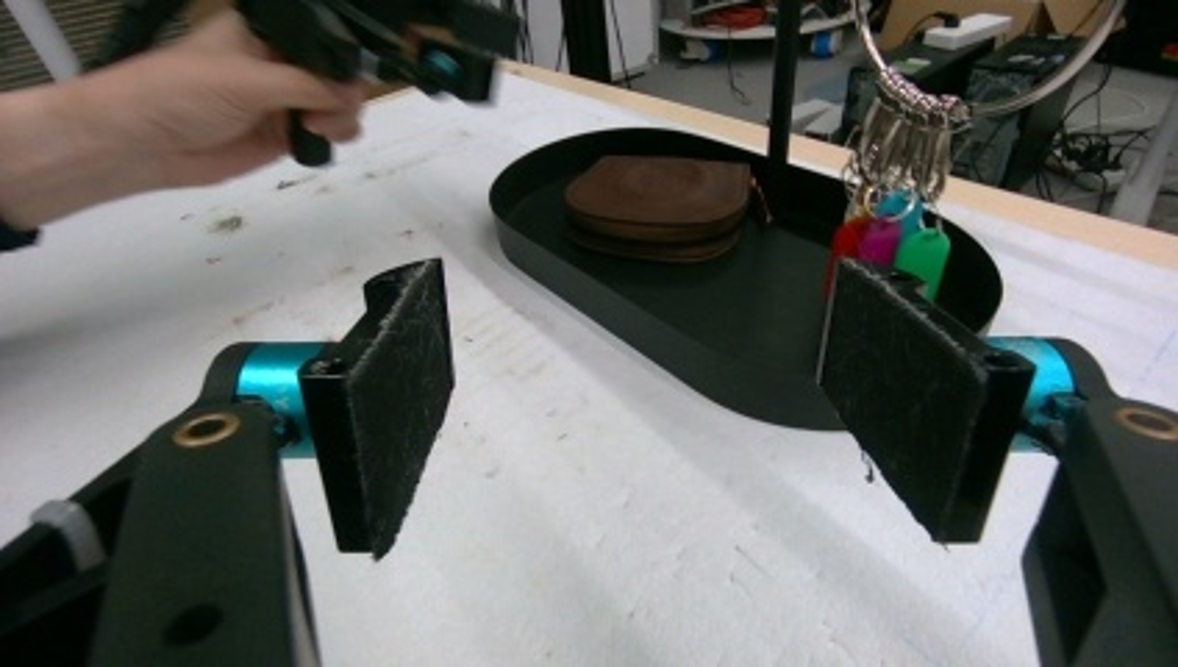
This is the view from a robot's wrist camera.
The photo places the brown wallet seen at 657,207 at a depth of 340 mm.
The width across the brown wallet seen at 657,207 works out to 100 mm.
